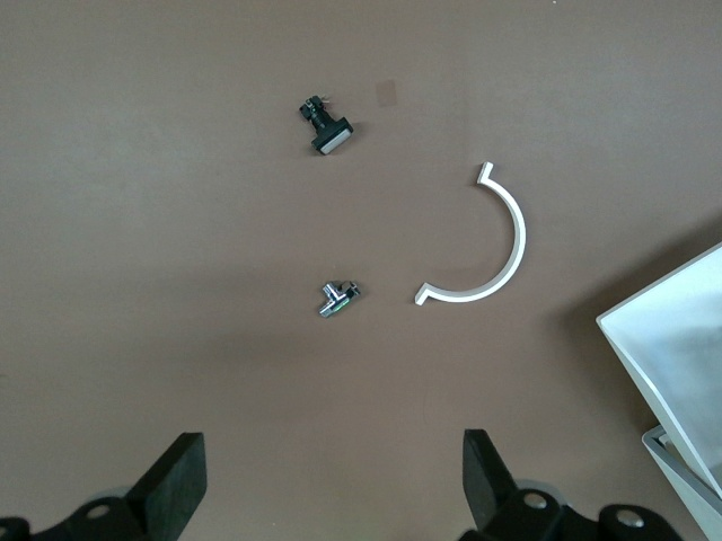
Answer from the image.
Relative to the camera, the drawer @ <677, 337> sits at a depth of 53.6 centimeters.
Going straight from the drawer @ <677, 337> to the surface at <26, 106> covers 87.7 centimeters.
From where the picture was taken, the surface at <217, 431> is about 63.5 centimeters away.
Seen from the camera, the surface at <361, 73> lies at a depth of 52.8 centimeters.
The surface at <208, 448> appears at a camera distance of 64.1 centimeters.
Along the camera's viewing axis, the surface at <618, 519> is 9.6 centimeters out.
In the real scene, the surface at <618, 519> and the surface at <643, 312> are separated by 49.9 centimeters, point to point.
